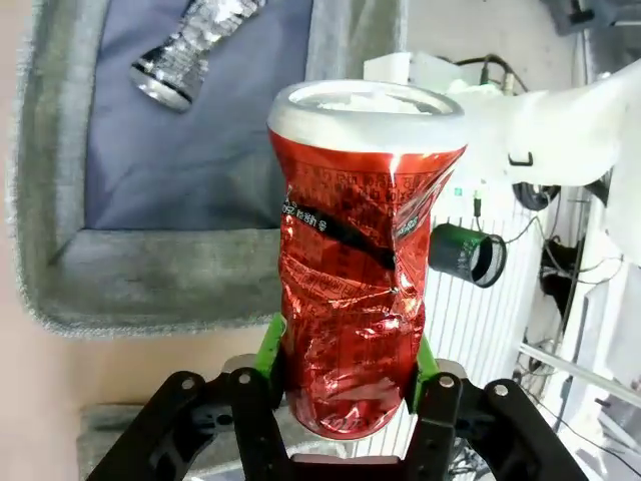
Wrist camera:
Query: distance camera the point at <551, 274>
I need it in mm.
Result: I'd estimate 1288 millimeters.
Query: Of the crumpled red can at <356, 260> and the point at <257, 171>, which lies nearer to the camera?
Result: Going with the crumpled red can at <356, 260>.
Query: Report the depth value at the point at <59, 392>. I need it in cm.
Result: It's 24 centimeters away.
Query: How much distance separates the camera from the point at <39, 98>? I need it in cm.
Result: Looks like 14 centimeters.
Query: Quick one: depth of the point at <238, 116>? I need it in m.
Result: 0.26 meters.
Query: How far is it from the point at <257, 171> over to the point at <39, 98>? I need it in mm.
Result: ~169 millimeters
